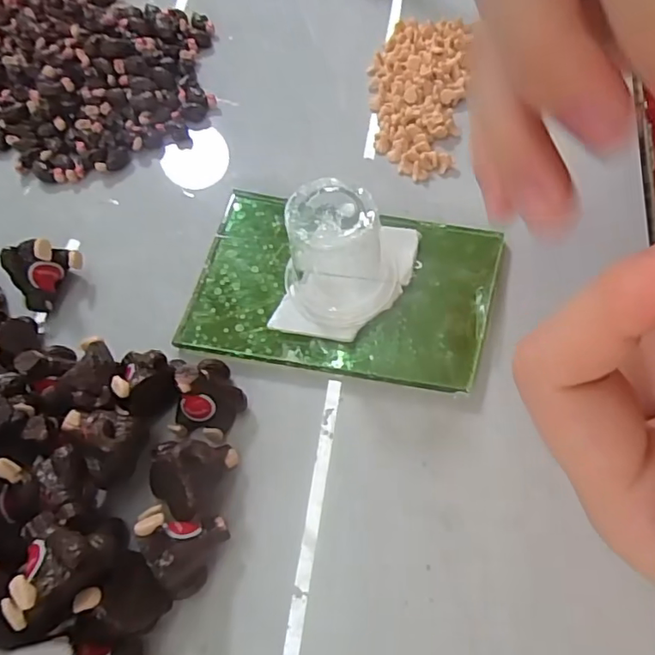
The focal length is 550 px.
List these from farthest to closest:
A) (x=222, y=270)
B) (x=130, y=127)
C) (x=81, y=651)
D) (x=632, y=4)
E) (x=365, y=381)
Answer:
(x=130, y=127)
(x=222, y=270)
(x=365, y=381)
(x=81, y=651)
(x=632, y=4)

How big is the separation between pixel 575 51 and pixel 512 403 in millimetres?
106

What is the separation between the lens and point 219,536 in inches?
6.20

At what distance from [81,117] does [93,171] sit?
0.029 meters

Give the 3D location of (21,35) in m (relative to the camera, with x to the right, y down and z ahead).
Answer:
(-0.139, -0.133, 0.262)

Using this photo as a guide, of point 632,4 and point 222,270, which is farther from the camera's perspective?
point 222,270

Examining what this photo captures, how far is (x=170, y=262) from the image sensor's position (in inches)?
8.56

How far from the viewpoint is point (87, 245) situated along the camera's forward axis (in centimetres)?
22.1

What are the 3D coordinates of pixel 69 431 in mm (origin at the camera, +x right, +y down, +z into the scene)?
(-75, 30, 164)

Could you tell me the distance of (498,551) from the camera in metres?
0.155

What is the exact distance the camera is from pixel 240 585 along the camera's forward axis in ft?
0.518

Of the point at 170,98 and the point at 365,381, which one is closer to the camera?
the point at 365,381

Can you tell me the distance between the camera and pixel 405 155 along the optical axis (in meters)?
0.221

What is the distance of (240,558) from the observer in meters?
0.161

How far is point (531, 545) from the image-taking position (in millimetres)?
155

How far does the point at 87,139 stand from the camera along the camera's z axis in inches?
9.46

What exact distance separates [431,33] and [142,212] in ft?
0.494

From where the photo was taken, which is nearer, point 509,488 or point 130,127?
point 509,488

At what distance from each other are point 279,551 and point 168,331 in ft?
0.280

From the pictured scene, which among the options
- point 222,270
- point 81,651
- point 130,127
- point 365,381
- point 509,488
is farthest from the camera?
point 130,127

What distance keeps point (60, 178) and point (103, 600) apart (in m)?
0.170

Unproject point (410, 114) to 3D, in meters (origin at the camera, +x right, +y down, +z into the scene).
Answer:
(0.035, -0.088, 0.230)

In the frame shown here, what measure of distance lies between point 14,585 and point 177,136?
0.180 meters
